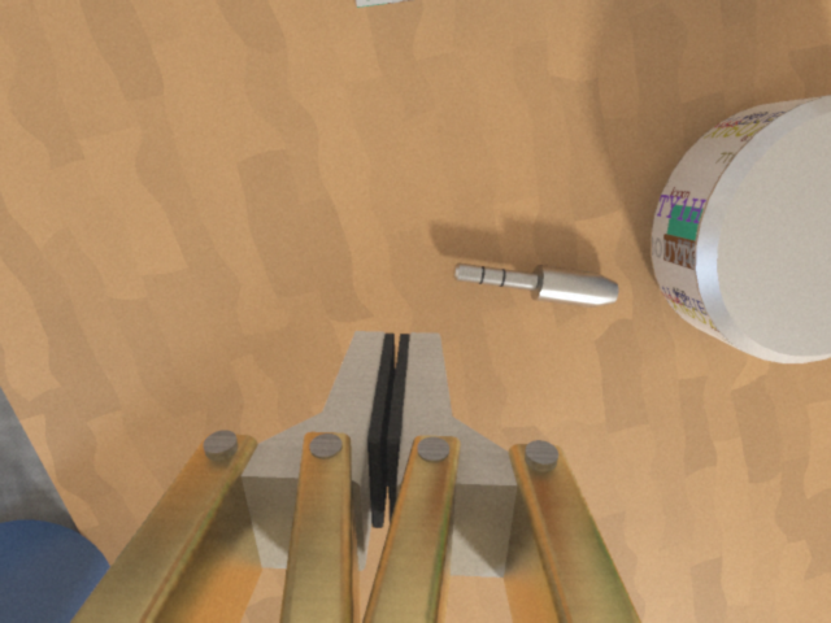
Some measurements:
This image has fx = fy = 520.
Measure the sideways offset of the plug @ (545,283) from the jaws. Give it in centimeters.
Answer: Should be 4.6 centimeters right.
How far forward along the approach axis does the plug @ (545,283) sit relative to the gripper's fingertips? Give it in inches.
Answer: 2.9 inches forward.
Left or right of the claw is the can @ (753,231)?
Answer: Right for the can @ (753,231).
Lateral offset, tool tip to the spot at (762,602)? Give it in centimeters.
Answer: 16.6 centimeters right, approximately.
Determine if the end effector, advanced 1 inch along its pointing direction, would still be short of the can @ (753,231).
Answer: yep
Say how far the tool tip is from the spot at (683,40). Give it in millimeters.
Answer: About 152 millimeters from the spot at (683,40).
